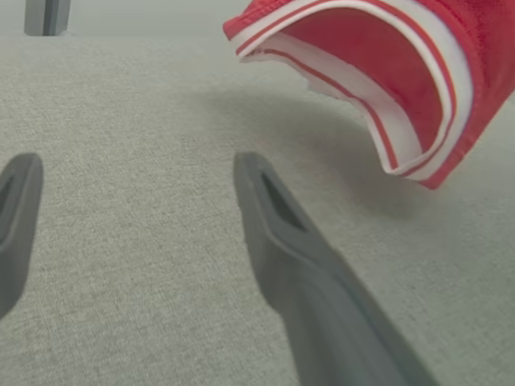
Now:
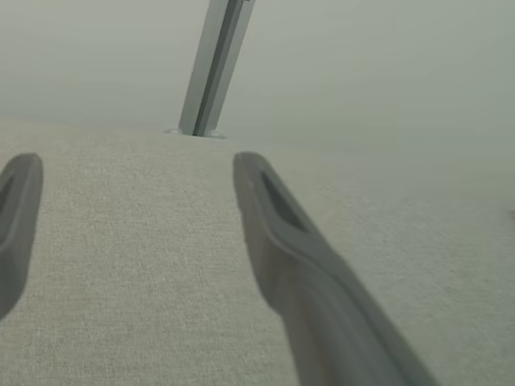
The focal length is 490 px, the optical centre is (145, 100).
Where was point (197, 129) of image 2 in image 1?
[47, 27]
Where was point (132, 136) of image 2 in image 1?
out of view
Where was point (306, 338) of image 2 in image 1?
on the gripper
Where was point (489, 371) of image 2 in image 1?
[342, 237]
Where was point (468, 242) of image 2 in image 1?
[316, 105]
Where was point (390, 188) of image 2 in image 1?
[240, 61]
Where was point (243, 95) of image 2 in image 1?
out of view
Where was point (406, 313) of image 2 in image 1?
hidden
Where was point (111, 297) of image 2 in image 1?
out of view
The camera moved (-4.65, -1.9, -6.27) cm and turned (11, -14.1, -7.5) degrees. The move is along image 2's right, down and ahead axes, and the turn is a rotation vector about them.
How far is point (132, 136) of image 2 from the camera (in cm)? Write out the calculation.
Match in image 1: out of view, so can't triangulate
Depth ~ 47.8 cm
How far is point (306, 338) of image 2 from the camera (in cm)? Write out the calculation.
Match in image 1: it moves with the camera, so can't triangulate
Depth ~ 6.8 cm
